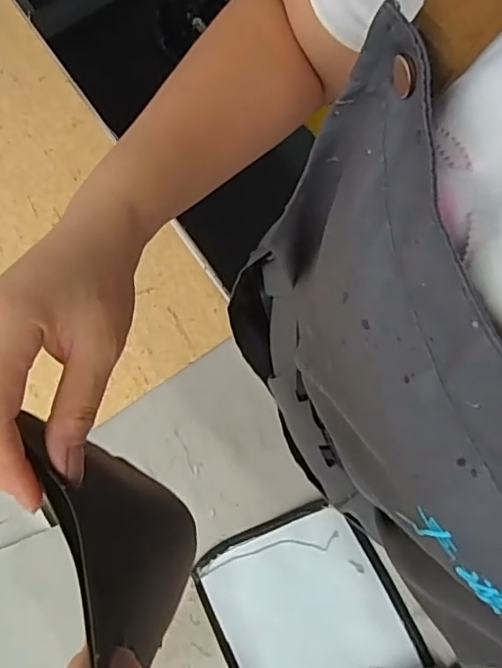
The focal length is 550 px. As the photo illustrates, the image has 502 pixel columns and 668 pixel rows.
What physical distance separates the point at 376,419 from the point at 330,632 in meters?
0.356

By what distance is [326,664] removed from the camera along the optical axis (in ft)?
1.673

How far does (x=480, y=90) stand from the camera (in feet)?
0.580

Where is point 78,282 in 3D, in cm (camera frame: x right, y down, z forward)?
(-7.0, -2.2, 21.4)

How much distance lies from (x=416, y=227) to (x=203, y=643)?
18.25 inches

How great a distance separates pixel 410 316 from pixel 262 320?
12.64 inches

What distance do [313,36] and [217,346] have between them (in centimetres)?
30.5

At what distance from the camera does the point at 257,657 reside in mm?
505

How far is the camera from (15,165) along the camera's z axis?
55.5 cm

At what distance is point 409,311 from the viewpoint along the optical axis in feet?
0.641

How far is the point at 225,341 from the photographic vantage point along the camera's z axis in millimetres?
543

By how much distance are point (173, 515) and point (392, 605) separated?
0.232 meters

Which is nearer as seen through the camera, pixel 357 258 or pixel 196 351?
pixel 357 258

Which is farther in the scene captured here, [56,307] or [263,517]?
[263,517]

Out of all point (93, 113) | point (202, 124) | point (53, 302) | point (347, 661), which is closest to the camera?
point (53, 302)

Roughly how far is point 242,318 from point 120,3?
1.231 meters

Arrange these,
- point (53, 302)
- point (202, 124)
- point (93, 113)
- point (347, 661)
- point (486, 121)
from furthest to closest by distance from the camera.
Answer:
point (93, 113), point (347, 661), point (202, 124), point (53, 302), point (486, 121)

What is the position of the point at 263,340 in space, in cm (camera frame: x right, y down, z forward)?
(0.7, 0.2, 51.0)

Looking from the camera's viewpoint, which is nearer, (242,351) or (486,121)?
(486,121)

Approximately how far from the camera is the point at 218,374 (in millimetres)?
544

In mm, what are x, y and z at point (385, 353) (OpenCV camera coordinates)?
(46, 5, 214)

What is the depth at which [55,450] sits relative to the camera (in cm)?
20.7

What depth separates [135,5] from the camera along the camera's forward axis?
4.451 ft
